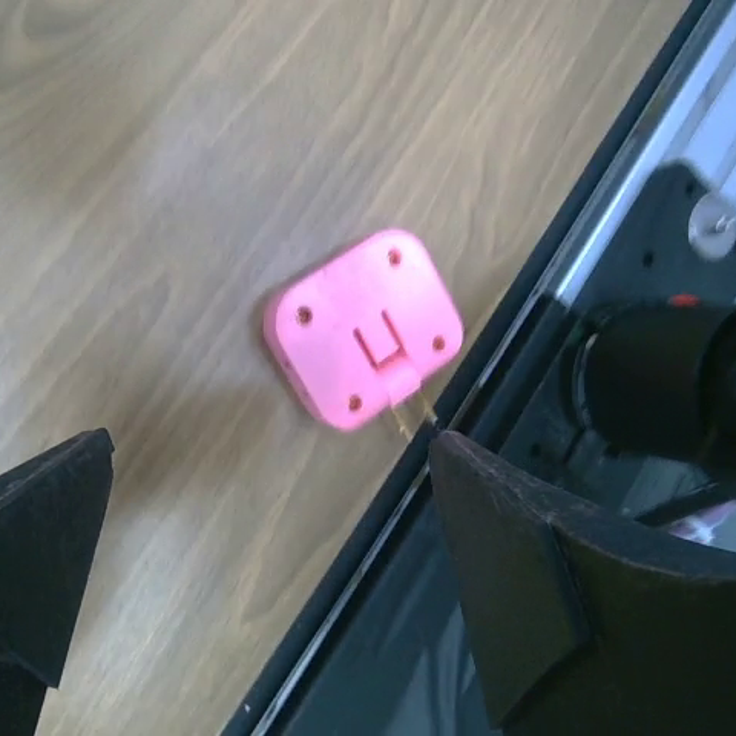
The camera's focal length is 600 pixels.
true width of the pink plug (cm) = 6.8
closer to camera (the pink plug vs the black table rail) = pink plug
